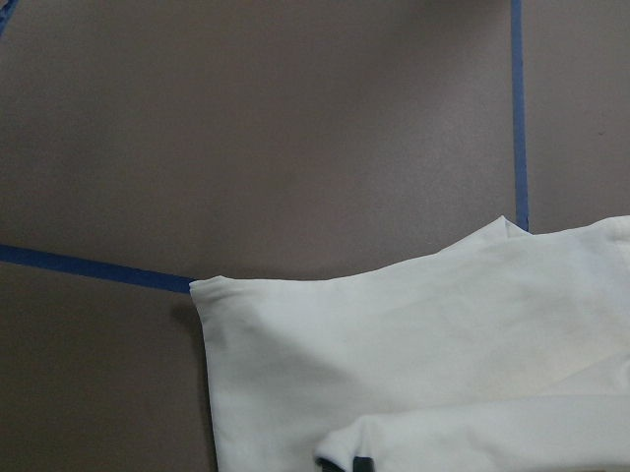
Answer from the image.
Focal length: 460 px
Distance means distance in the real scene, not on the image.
distance from pixel (304,155) to pixel (345,115)? Roughly is fine.
Answer:
2 inches
Say the depth of pixel (98,276). Roughly is fine.
Answer:
11 inches
Looking at this photo, what's the depth of pixel (78,270)? Roughly is fine.
Answer:
11 inches
Depth-wise, pixel (82,411) or pixel (304,155): which comes first?
Answer:
pixel (82,411)
